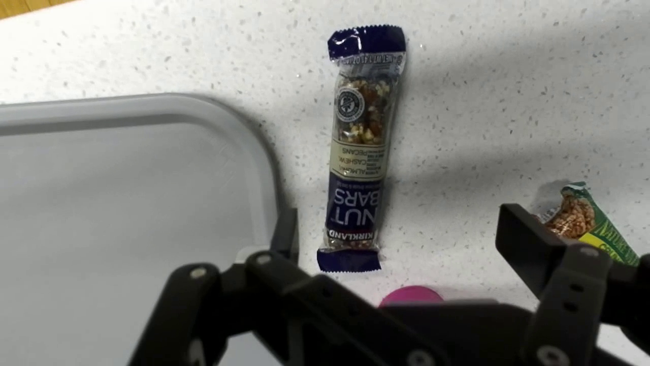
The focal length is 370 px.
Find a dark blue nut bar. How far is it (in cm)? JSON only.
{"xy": [358, 163], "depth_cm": 22.7}
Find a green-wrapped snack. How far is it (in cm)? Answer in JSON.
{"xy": [609, 232], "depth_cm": 24.8}
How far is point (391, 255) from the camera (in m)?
0.277
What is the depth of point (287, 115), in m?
0.234
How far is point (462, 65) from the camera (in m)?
0.227
